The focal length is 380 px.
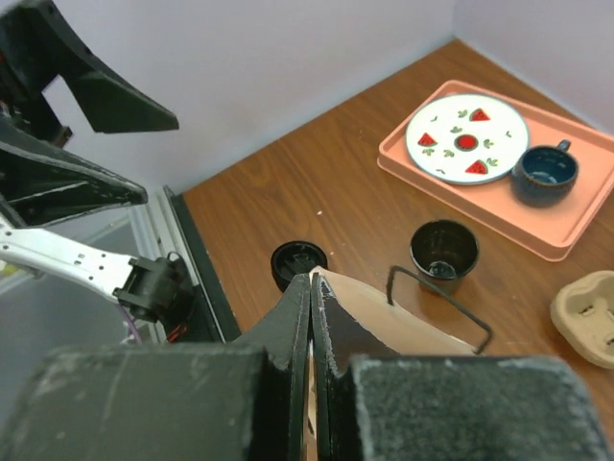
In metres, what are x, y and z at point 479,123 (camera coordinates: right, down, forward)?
(0.297, -0.204, 0.677)

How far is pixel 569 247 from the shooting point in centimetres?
53.5

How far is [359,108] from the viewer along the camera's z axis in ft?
2.629

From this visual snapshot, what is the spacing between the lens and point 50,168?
0.228 m

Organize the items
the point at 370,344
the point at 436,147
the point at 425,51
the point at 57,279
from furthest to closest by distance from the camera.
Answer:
the point at 425,51
the point at 57,279
the point at 436,147
the point at 370,344

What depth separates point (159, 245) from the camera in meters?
0.738

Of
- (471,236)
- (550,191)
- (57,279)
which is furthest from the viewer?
(57,279)

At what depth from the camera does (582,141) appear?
24.56 inches

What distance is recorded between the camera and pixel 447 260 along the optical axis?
1.860 ft

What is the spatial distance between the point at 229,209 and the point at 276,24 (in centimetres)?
34.7

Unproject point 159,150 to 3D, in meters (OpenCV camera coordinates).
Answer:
(-0.302, -0.168, 0.733)

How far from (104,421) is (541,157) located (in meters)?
0.669

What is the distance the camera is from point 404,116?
2.498 ft

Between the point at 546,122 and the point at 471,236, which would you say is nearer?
the point at 471,236

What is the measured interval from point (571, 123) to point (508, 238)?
0.232 meters

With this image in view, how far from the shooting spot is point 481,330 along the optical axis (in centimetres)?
53.2

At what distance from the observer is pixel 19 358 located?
0.681 m

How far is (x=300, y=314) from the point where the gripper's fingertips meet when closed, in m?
0.050

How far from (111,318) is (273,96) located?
0.526 m

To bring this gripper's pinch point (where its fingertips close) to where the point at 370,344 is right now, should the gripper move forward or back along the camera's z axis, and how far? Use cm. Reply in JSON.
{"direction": "back", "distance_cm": 6.5}

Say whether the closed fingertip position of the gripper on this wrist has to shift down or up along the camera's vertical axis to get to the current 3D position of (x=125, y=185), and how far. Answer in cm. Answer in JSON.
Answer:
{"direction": "up", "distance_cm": 5.1}

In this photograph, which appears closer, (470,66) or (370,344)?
(370,344)

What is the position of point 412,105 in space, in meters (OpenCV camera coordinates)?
(0.200, -0.269, 0.772)

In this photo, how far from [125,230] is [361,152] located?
0.509 m

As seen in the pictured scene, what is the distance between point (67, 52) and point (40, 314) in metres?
0.634

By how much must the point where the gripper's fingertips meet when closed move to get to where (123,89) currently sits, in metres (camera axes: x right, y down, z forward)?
(-0.150, -0.133, 0.145)

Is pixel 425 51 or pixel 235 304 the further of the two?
pixel 425 51
